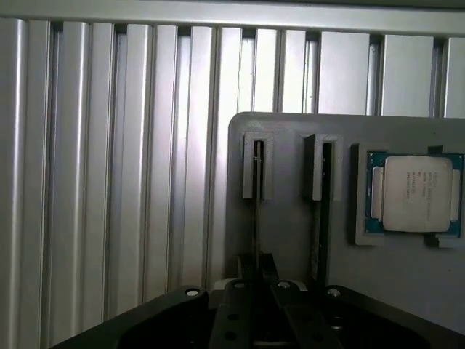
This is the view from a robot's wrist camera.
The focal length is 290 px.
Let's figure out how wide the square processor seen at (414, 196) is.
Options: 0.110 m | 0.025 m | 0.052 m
0.052 m
